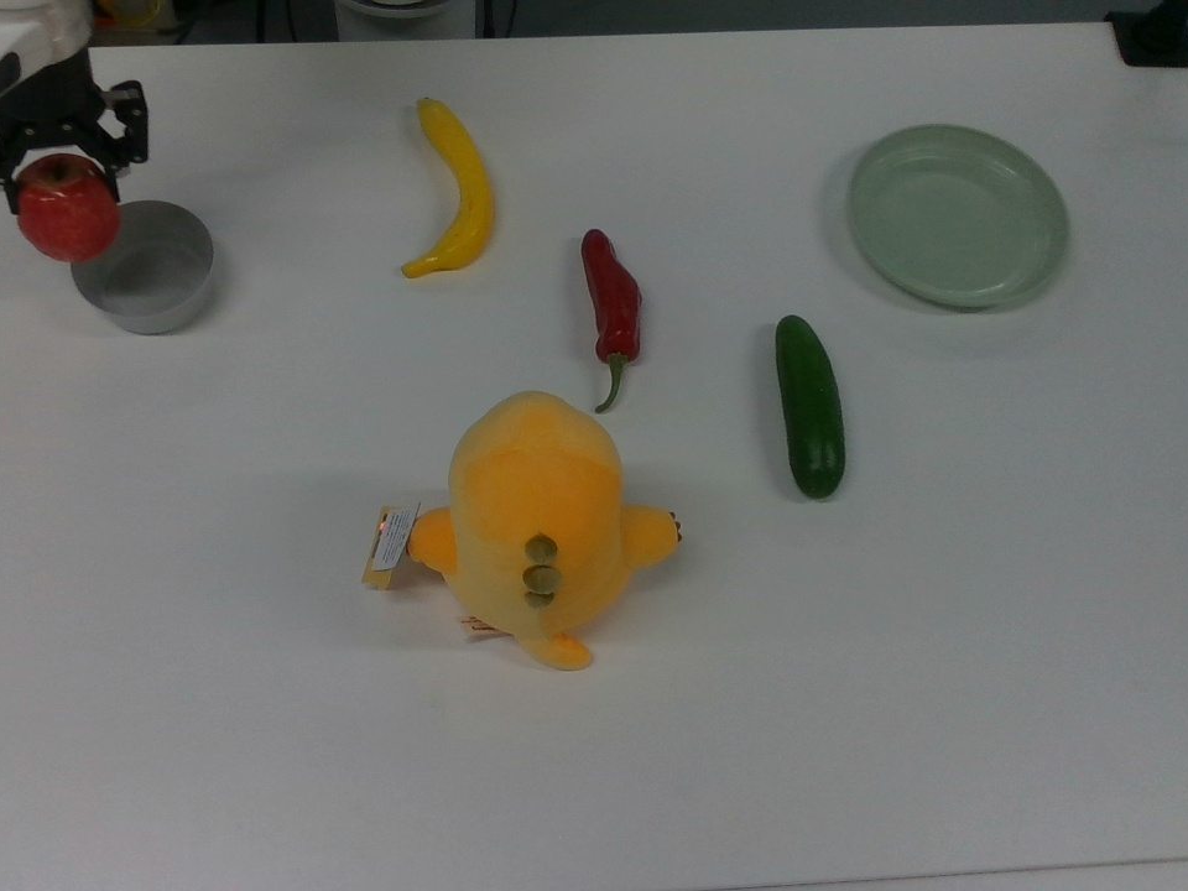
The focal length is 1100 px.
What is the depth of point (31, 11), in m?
0.666
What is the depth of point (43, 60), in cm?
69.6
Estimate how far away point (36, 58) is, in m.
0.690
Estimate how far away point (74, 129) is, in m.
0.789
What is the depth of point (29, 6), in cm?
66.3
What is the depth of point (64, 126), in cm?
78.5
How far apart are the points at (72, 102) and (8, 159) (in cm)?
8.2
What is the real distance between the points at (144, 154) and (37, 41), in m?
0.166
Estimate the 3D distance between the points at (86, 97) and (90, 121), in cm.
4.0
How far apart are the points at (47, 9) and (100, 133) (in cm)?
16.0
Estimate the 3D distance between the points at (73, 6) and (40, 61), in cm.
4.0
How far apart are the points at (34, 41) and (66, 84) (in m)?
0.058
